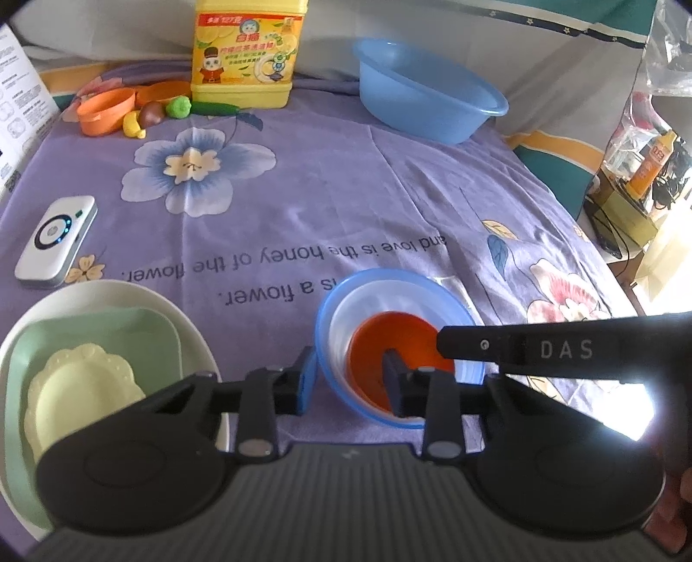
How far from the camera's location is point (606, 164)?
72.9 cm

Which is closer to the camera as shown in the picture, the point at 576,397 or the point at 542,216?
the point at 576,397

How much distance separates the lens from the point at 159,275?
21.3 cm

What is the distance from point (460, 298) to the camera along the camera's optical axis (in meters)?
0.265

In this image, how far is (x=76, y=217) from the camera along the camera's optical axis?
204 mm

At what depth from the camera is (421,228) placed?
0.309m

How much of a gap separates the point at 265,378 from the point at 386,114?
17.62 inches

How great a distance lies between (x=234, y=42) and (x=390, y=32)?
32.3cm

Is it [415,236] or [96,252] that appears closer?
[96,252]

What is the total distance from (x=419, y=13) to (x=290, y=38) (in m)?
0.288

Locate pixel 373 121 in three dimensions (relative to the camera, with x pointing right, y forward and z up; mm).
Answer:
(38, 449, 238)

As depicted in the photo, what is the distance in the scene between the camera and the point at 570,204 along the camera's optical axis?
546 millimetres

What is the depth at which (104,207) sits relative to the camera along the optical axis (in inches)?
9.44

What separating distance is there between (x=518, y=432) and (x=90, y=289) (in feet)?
0.804

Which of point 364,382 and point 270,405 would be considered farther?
point 364,382

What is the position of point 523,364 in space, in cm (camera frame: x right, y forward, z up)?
(6.1, 9.8, -3.0)

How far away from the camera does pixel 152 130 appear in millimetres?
329

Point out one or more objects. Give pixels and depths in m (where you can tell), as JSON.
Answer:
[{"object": "pale yellow scalloped dish", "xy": [82, 389], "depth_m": 0.138}, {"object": "yellow detergent jug", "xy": [247, 52], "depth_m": 0.332}, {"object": "blue bowl", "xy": [329, 311], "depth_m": 0.170}, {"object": "green square plate", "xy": [130, 342], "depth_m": 0.165}, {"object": "orange bowl", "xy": [402, 342]}, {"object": "large blue basin", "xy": [428, 108], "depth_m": 0.388}]
